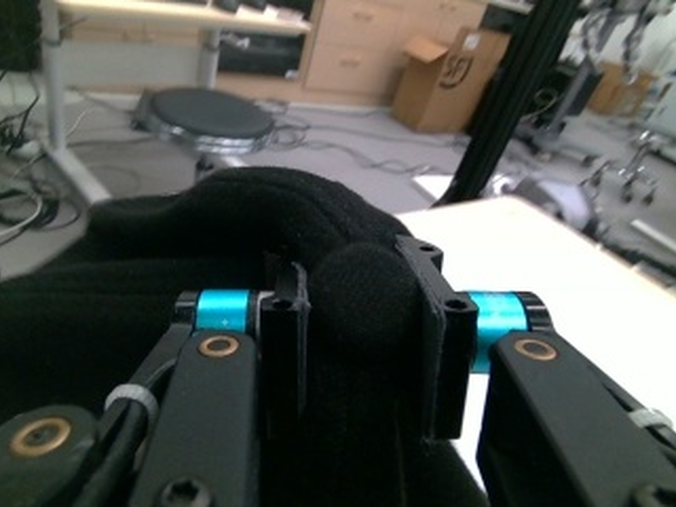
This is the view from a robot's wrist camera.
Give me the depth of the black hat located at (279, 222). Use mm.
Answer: That's 104 mm.
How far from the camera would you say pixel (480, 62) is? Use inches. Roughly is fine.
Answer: The camera is 114 in from pixel (480, 62).
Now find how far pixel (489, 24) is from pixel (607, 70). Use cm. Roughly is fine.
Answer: The distance is about 122 cm.
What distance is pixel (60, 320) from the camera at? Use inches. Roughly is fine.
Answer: 4 in, roughly.
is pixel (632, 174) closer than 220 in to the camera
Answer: Yes
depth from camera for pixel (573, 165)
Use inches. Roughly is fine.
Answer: Its depth is about 131 in.
